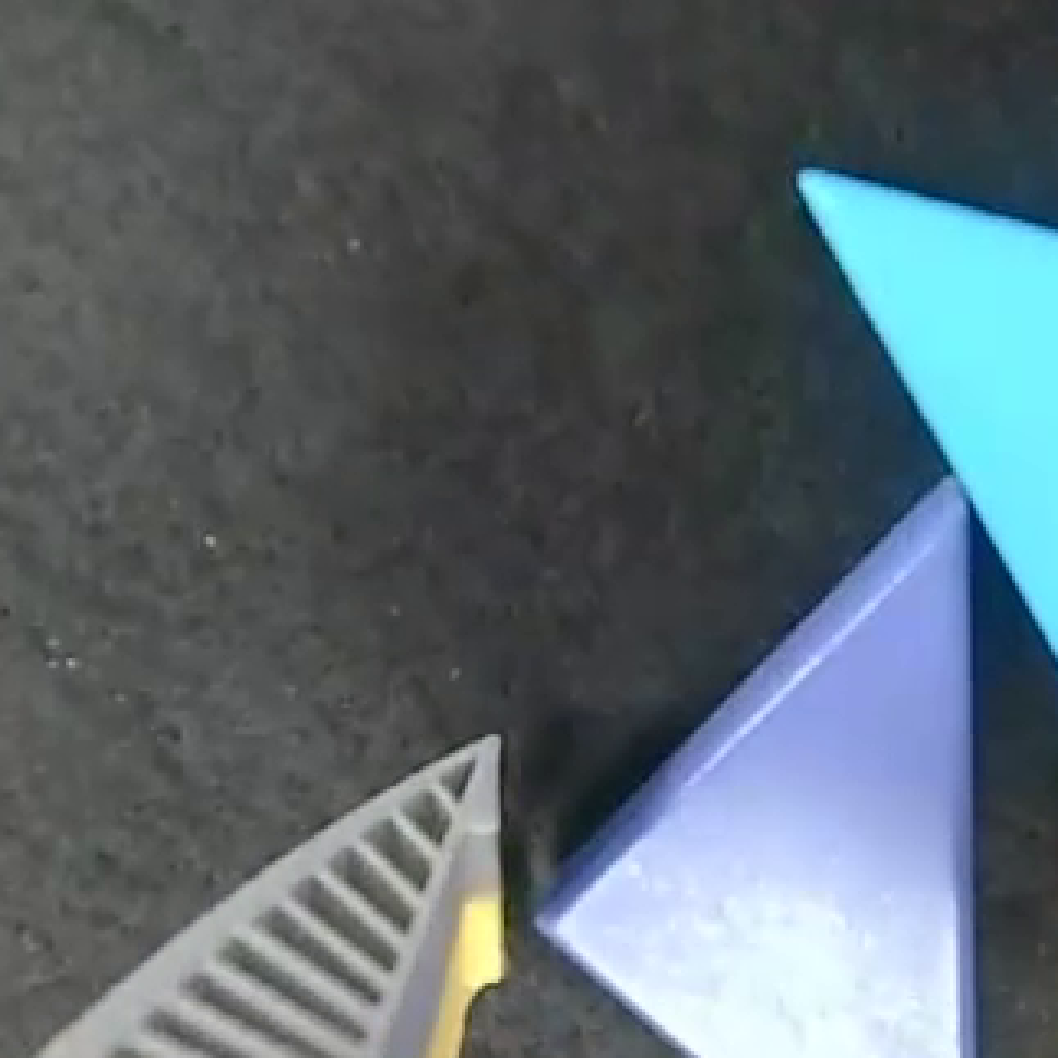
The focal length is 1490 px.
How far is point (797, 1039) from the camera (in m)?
0.112
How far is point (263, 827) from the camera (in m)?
0.121
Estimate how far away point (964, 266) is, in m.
0.093
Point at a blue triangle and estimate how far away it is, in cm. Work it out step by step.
Location: (777, 902)
Endpoints: (561, 888), (970, 882)
Size in the image = sqrt((970 - 561)^2 + (888 - 882)^2) = 409 px
True size: about 3.0 cm
Distance from the camera = focal length * true size / size in the image = 1490 * 3.0 / 409 = 10.9 cm
